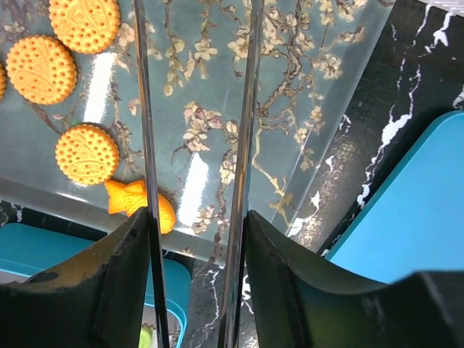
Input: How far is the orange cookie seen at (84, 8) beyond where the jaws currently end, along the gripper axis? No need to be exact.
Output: approximately 14 cm
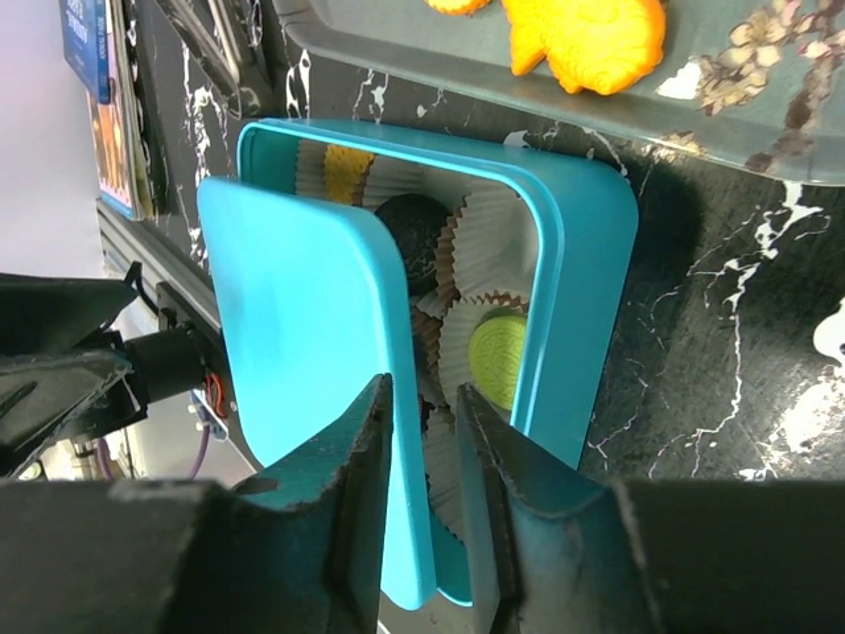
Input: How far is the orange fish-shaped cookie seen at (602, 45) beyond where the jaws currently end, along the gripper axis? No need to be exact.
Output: approximately 8 cm
